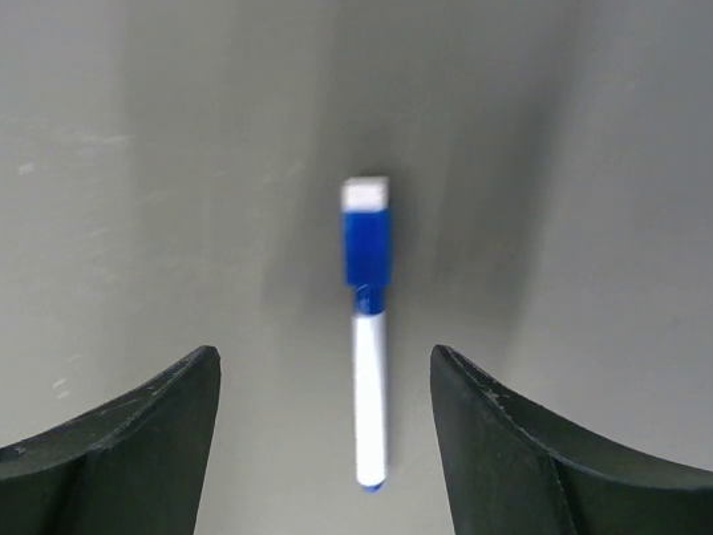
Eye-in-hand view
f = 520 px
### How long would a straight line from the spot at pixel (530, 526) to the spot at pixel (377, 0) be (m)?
0.126 m.

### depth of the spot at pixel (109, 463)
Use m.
0.072 m.

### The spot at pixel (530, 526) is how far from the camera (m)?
0.075 m.

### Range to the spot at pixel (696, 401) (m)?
0.166 m.

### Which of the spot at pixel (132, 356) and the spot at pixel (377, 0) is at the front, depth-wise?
The spot at pixel (377, 0).

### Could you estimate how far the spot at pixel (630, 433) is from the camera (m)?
0.173 m.

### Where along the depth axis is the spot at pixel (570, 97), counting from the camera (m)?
0.140 m.

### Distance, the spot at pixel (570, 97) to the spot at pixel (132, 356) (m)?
0.167 m.

